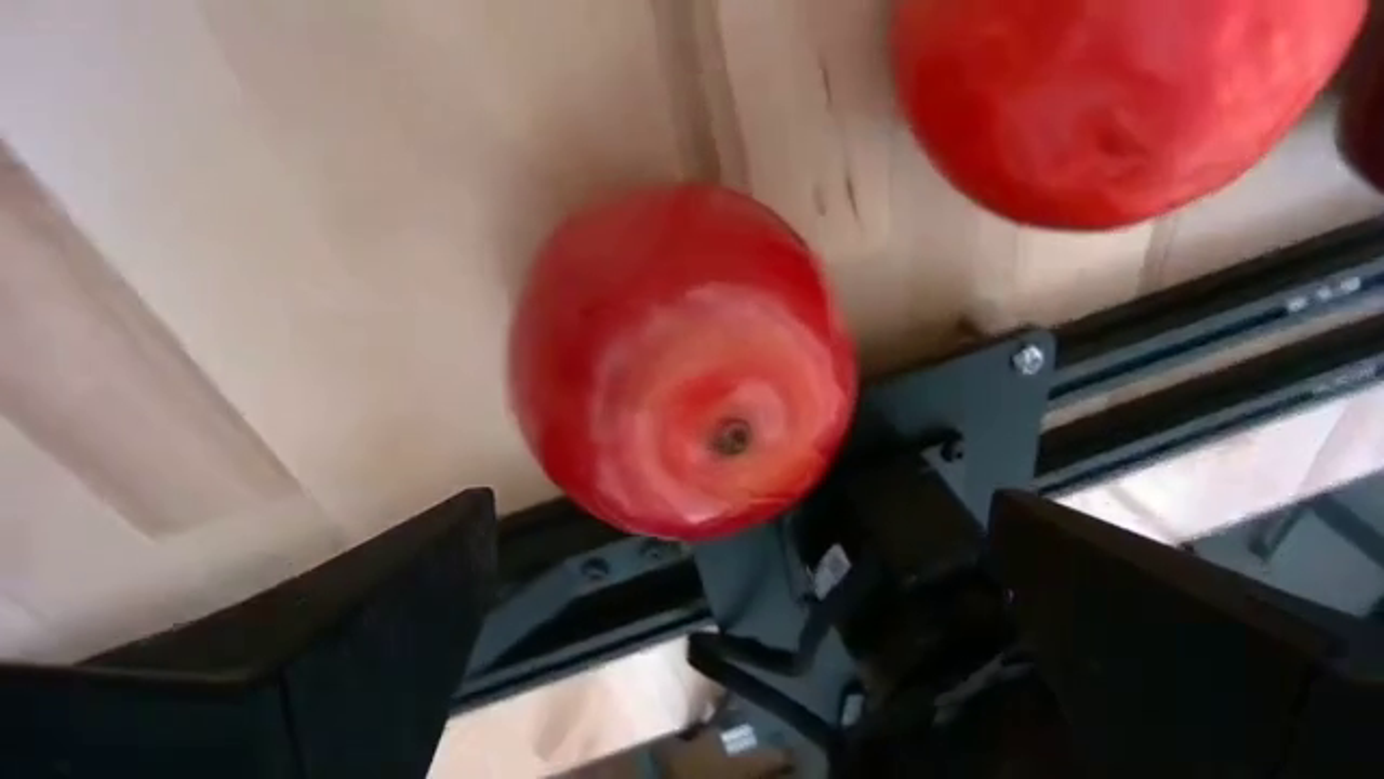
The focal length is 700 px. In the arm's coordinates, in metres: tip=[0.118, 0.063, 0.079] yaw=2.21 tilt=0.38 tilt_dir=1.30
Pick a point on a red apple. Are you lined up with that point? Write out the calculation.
Red apple: at (682, 355)
Spot straight below the gripper: (716, 425)
Error right in the image ≈ -0.004 m
Error up in the image ≈ 0.013 m
Image right, in the arm's axes = (cos(yaw), sin(yaw)) = (cos(2.21), sin(2.21)) = (-0.597, 0.803)
Image up, in the arm's axes = (-sin(yaw), cos(yaw)) = (-0.803, -0.597)
Move = error right × image right + error up × image up = -0.004 × (-0.597, 0.803) + 0.013 × (-0.803, -0.597) = (-0.008, -0.011) m
Goal = tip + move = (0.118, 0.063) + (-0.008, -0.011) = (0.110, 0.052) m
Length of the move = √((-0.008)² + (-0.011)²) = 0.014 m
Lined up (within 0.02 m)? 0.014 < 0.02, so yes
